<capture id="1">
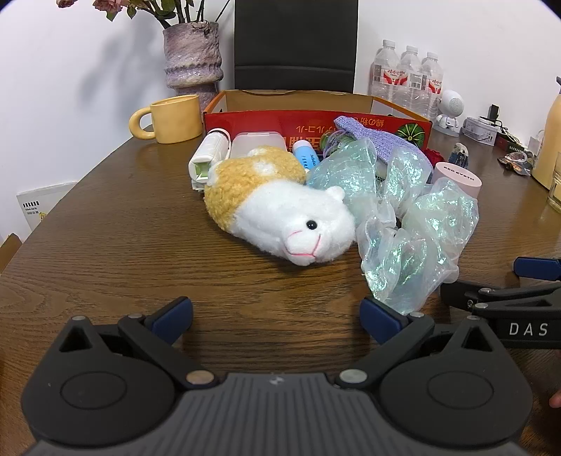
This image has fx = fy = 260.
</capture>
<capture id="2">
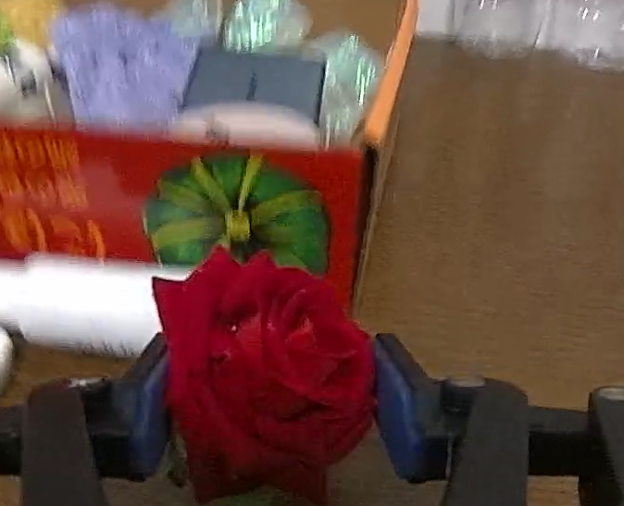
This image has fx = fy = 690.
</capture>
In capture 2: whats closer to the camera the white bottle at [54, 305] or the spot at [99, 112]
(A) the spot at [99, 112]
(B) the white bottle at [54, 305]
B
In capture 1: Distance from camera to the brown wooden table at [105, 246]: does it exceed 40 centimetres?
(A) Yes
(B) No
B
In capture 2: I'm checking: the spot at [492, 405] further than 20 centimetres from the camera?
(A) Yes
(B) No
B
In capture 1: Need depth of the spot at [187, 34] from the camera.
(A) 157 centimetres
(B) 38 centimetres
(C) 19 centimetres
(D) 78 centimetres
B
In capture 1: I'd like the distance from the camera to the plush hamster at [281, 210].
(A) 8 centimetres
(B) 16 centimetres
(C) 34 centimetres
B
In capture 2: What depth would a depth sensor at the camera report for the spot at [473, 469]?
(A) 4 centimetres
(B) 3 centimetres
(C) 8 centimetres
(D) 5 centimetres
C
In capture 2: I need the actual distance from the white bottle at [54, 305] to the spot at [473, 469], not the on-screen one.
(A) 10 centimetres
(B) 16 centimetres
B
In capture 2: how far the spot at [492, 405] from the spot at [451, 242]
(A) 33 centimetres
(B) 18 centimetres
B
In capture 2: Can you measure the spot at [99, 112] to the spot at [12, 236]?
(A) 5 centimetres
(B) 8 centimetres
B
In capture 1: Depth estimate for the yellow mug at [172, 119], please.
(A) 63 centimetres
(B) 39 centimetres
B
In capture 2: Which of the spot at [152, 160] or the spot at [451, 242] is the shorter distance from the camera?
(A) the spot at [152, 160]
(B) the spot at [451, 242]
A
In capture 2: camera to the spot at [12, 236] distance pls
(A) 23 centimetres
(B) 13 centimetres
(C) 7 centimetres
A
